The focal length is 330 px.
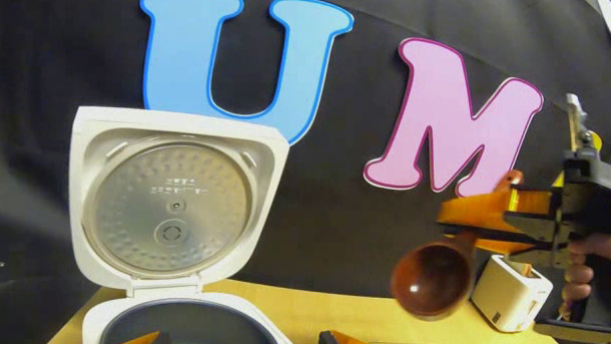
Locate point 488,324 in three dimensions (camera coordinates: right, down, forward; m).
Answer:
(0.503, 0.425, 0.652)

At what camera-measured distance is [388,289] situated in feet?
2.367

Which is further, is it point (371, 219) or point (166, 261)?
point (371, 219)

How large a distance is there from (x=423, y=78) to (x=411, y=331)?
582 mm

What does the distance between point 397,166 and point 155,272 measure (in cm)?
43.9

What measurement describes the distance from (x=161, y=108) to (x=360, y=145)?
0.333 meters

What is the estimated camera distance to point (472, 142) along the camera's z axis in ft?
1.796

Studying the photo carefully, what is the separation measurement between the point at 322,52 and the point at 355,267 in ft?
1.612

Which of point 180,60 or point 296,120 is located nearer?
point 180,60

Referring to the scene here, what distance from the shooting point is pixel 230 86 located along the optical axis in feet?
1.553

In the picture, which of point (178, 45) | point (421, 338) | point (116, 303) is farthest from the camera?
point (421, 338)

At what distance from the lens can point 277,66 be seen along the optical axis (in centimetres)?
47.3

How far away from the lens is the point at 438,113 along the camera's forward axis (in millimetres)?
520

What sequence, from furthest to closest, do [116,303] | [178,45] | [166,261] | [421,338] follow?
[421,338] > [178,45] > [166,261] > [116,303]

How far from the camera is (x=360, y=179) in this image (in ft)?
1.868

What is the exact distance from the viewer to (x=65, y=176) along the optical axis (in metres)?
0.486

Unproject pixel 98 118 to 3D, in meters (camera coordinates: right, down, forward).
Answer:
(-0.176, -0.057, 0.232)

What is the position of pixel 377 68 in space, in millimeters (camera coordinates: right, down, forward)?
(122, -190, 492)

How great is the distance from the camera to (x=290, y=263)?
64.9 cm

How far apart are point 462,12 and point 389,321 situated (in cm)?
73.0

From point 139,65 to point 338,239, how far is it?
1.681 feet

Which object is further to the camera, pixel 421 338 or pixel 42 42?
pixel 421 338

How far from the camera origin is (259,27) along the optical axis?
445 mm
